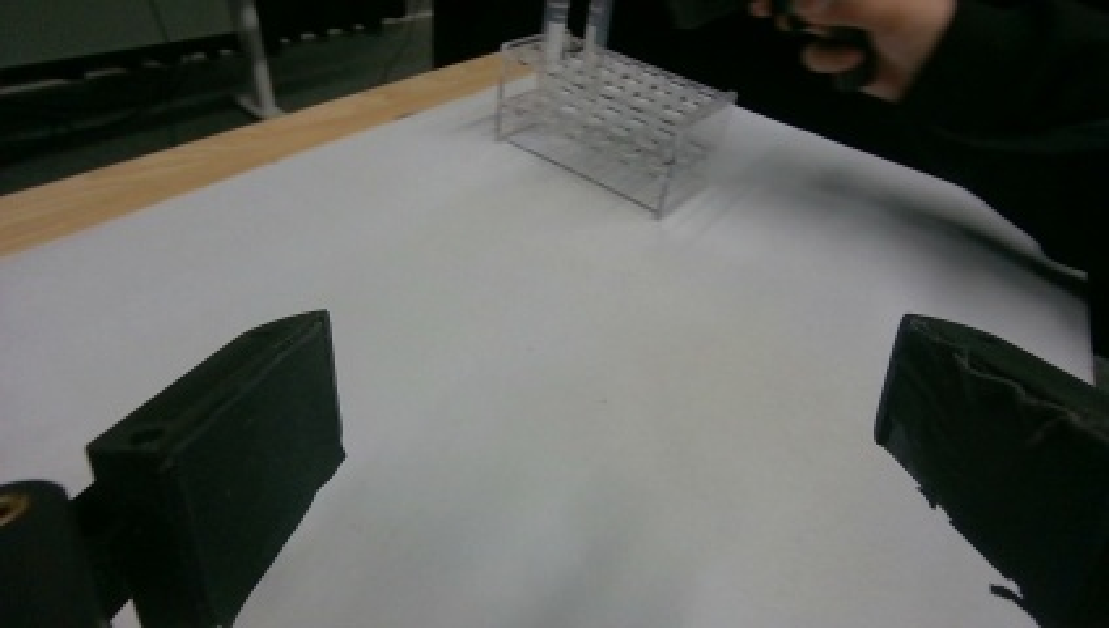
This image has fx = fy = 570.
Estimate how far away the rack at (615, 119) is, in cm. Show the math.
True size ≈ 9.3 cm
Edge pixels: (582, 175), (625, 56)
Apparent size = √((625 - 582)² + (175 - 56)²) = 127 px
Distance = focal length × true size / apparent size = 570 × 9.3 / 127 = 41.7 cm
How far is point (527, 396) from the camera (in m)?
0.268
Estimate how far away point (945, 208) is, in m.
0.472
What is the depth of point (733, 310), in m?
0.336
